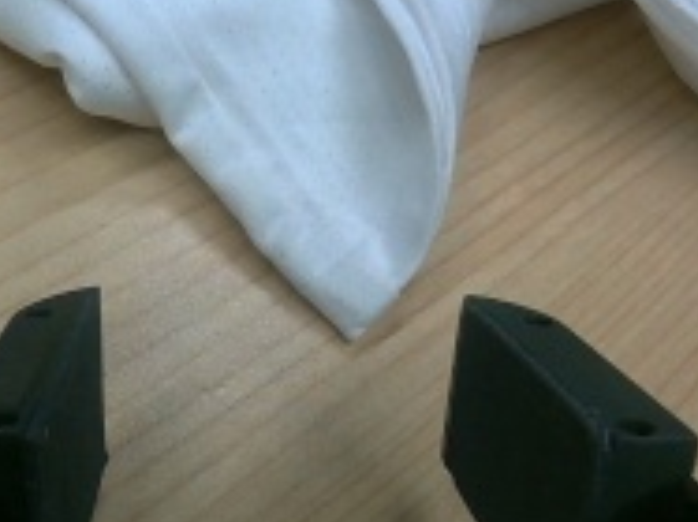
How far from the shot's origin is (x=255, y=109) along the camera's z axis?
0.441 feet

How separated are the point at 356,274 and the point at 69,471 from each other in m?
0.063

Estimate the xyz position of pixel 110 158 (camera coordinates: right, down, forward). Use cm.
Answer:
(-4.1, -1.8, 13.5)

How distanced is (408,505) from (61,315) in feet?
0.185

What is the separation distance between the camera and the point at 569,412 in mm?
77

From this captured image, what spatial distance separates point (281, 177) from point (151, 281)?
1.06 inches

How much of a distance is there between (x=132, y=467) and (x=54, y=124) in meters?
0.064

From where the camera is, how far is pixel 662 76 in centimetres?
18.2

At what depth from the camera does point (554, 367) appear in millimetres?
84

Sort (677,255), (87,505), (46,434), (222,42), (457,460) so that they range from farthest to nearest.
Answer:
(677,255) > (222,42) > (457,460) > (87,505) > (46,434)

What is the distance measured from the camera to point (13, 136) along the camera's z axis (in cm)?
13.2

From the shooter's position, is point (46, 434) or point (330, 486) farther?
point (330, 486)

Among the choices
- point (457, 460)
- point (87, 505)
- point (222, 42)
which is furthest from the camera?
point (222, 42)

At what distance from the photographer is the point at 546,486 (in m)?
0.080

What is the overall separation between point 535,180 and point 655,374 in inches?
1.58

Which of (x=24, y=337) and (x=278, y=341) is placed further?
(x=278, y=341)

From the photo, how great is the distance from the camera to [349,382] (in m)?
0.123

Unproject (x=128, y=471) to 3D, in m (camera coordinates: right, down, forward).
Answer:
(-0.030, 0.029, 0.106)

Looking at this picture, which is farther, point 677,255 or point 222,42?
point 677,255

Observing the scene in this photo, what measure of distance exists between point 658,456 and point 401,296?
0.064m

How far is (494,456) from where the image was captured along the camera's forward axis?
90mm

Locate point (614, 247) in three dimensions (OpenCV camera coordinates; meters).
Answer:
(0.045, -0.002, 0.152)

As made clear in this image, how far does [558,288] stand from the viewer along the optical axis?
14.3cm
